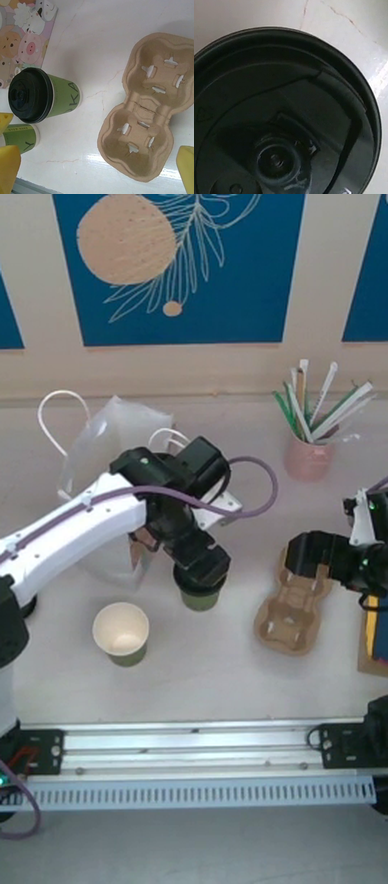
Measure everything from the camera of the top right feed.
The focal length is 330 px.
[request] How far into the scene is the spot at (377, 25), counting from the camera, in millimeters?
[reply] 238
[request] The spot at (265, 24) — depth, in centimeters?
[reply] 22.4
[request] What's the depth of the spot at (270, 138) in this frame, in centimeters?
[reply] 11.3
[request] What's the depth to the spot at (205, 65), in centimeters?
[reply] 11.6
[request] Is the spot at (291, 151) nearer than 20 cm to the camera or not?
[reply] Yes
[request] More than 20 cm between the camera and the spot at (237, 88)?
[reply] No
